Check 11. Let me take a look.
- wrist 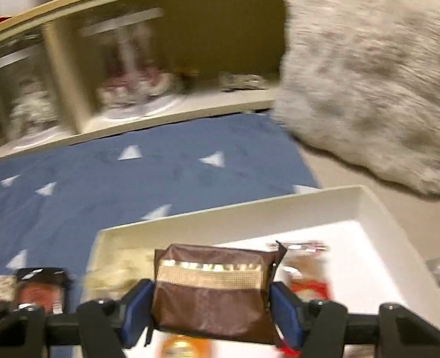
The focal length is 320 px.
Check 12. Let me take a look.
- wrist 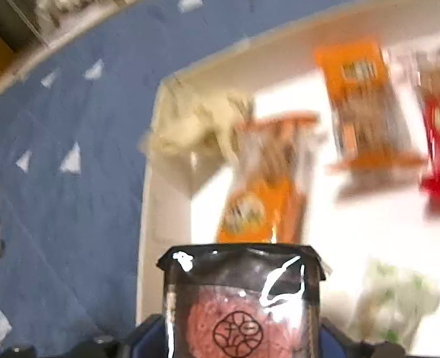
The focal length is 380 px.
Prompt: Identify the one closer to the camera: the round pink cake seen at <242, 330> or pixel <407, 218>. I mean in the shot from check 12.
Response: round pink cake seen at <242, 330>

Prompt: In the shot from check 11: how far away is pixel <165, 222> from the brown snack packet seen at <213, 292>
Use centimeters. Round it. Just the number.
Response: 24

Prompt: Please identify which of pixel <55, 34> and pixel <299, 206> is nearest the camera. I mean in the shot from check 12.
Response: pixel <299, 206>

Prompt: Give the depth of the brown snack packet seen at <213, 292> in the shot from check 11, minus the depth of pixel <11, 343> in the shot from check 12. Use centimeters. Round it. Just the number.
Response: -19

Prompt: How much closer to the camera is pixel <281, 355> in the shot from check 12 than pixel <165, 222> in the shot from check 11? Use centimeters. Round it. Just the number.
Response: 25

